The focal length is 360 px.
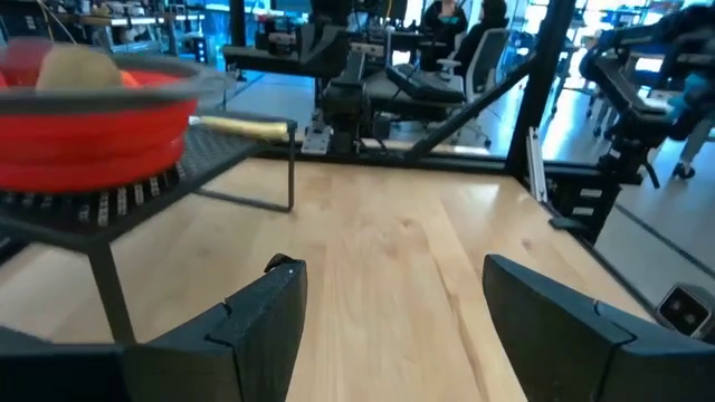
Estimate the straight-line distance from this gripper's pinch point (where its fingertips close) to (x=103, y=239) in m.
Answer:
0.211

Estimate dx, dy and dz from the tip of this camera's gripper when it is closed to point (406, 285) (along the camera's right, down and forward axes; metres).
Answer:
(0.043, 0.074, 0.311)

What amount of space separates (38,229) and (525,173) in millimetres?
757

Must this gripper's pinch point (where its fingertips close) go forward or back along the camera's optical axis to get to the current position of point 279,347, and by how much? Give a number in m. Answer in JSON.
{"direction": "back", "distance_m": 0.029}

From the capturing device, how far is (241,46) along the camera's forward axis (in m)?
1.192

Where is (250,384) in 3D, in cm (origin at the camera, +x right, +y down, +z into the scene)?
(-2.0, 3.3, 6.6)

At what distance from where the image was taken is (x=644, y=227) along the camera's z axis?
8.162 ft

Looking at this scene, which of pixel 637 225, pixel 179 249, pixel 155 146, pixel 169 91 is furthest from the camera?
pixel 637 225

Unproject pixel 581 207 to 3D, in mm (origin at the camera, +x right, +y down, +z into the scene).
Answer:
(482, 5, 783)

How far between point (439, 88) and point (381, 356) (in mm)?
888

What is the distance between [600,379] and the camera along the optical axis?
2.40 inches

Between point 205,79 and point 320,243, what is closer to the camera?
point 205,79

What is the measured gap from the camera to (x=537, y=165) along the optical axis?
27.38 inches

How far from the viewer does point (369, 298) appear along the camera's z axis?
394mm

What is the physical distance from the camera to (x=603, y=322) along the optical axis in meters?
0.065

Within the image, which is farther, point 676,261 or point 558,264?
point 676,261

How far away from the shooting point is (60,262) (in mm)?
402

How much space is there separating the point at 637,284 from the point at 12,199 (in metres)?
2.429

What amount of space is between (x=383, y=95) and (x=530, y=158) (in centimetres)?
50.2

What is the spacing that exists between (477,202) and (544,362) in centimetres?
58.1

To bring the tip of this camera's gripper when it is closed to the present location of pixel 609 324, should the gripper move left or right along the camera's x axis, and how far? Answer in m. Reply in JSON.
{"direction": "right", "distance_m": 0.034}

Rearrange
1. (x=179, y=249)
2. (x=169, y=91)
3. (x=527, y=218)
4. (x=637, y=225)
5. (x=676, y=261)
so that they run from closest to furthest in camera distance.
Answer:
1. (x=169, y=91)
2. (x=179, y=249)
3. (x=527, y=218)
4. (x=676, y=261)
5. (x=637, y=225)

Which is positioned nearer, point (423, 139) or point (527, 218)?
point (527, 218)

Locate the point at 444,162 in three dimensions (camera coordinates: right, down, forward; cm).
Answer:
(17.3, -8.8, 75.1)

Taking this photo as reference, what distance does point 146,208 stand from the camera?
26.2cm

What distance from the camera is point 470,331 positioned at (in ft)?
1.195

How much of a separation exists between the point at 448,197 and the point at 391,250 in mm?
216
